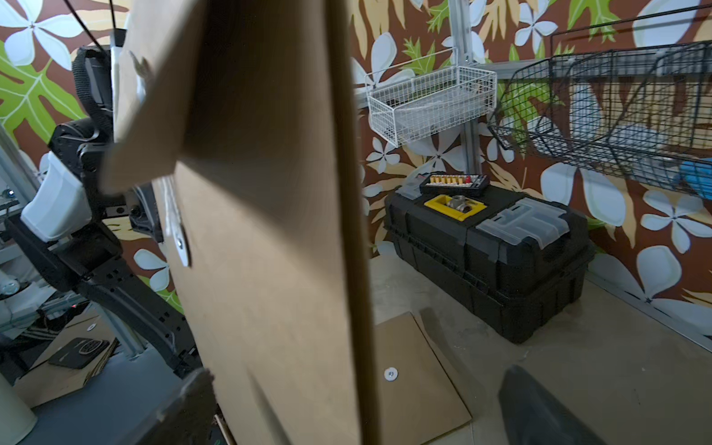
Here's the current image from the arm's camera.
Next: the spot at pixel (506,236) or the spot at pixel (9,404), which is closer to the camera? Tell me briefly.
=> The closer one is the spot at pixel (506,236).
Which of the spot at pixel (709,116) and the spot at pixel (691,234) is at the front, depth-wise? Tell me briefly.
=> The spot at pixel (709,116) is nearer.
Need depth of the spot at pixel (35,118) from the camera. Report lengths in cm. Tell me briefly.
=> Depth: 58.1 cm.
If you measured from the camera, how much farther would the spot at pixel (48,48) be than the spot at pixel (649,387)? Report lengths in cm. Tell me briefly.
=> 11.0 cm.
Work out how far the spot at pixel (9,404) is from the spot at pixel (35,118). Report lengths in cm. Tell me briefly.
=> The distance is about 54.2 cm.
